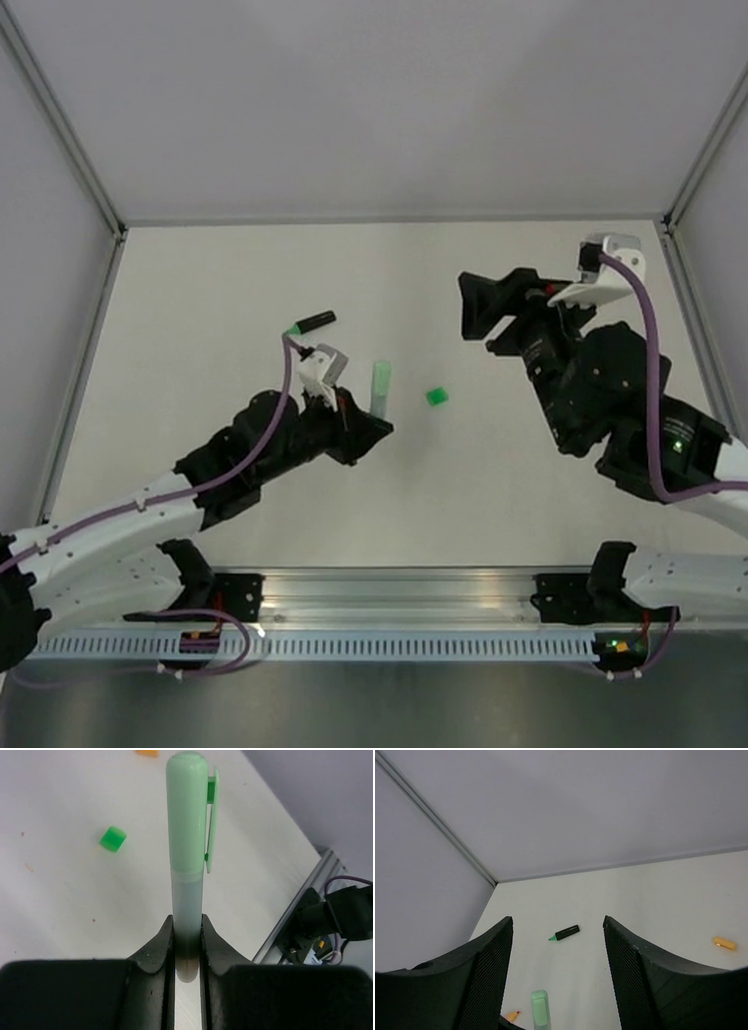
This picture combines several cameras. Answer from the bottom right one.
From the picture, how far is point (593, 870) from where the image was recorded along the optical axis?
84.0cm

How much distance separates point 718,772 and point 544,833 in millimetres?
502

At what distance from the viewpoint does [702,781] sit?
54.5 cm

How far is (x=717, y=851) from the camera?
0.673 m

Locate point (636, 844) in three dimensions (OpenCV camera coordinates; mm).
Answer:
(244, -147, 732)

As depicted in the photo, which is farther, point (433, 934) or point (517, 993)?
point (433, 934)

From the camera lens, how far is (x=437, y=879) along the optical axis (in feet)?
2.729

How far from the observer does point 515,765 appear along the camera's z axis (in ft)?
2.028

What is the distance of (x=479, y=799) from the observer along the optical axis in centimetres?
73.1

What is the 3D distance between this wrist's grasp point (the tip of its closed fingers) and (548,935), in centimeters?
57.9

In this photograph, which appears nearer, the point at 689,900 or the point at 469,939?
the point at 689,900

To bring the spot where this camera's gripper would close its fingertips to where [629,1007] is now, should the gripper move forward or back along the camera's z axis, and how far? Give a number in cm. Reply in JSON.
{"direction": "back", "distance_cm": 5.1}

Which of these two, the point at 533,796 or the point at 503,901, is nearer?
the point at 533,796

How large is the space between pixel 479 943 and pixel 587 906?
64.2 centimetres

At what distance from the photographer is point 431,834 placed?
2.692 ft

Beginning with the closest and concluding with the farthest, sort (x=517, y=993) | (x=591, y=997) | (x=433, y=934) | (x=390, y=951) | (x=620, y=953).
(x=620, y=953), (x=591, y=997), (x=517, y=993), (x=390, y=951), (x=433, y=934)

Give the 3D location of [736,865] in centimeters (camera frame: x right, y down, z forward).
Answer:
(47.3, -6.8, 60.5)

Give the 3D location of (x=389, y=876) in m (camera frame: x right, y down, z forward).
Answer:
(-0.521, -0.044, 0.688)

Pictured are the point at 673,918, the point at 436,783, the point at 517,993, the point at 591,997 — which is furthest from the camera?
the point at 436,783

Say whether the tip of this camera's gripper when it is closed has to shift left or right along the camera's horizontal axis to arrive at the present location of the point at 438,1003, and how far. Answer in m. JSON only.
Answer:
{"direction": "left", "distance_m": 0.030}

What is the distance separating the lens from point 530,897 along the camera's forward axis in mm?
873

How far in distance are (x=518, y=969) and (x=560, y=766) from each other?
1.903ft

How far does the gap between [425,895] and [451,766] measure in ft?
1.404

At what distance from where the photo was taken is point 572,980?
0.589 meters

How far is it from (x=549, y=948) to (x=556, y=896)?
8.05 inches

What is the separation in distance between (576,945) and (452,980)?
0.603 m

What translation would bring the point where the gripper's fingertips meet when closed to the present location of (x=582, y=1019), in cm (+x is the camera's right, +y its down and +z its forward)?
(5.3, 27.3, 36.8)
